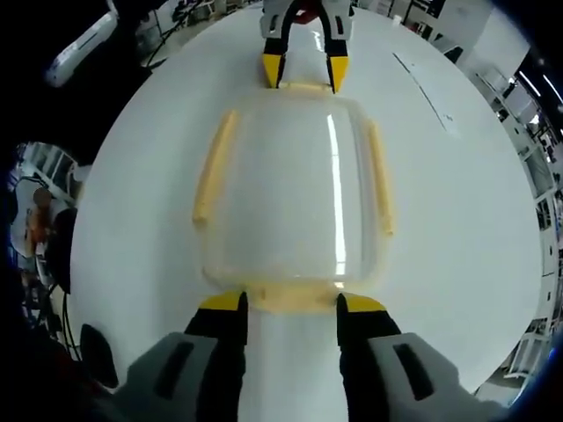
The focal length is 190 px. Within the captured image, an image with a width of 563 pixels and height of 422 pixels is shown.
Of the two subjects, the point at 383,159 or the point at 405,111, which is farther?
the point at 405,111

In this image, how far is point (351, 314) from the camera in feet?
0.264

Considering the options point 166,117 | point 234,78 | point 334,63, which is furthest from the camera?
point 234,78

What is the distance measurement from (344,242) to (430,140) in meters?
0.193

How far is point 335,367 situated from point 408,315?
75 mm

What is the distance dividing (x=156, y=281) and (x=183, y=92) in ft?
0.830

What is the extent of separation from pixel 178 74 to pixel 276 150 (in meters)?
0.284

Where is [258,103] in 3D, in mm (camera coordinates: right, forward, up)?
(-38, 183, 127)

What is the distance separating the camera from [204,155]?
160 millimetres

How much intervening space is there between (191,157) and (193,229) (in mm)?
74

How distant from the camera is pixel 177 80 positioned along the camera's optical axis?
21.1 cm

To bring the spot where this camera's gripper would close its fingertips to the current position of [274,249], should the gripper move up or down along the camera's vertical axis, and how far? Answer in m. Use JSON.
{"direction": "up", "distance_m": 0.029}

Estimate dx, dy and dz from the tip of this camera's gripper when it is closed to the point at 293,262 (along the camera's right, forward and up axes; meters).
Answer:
(-0.010, 0.005, 0.020)

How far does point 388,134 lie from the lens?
0.177m

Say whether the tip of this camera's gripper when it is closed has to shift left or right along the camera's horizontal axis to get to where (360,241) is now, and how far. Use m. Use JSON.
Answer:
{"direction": "right", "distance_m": 0.043}

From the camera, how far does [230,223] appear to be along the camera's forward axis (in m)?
0.140

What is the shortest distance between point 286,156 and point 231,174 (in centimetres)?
5.1

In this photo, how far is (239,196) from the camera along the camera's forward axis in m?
0.147

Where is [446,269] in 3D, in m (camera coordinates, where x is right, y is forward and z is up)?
(0.155, 0.132, -0.055)

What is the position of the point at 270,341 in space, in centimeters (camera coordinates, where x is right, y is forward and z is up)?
(-1.6, 11.3, -9.4)

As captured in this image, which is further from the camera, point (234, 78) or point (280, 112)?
point (234, 78)

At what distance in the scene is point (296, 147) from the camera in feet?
0.537

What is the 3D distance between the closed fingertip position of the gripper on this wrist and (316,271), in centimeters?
1.5

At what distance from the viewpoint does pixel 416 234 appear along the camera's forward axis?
0.142m

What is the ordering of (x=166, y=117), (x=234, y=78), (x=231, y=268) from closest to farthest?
(x=231, y=268) → (x=166, y=117) → (x=234, y=78)

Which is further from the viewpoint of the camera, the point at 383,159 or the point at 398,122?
the point at 398,122

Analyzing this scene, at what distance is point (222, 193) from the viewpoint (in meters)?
0.147
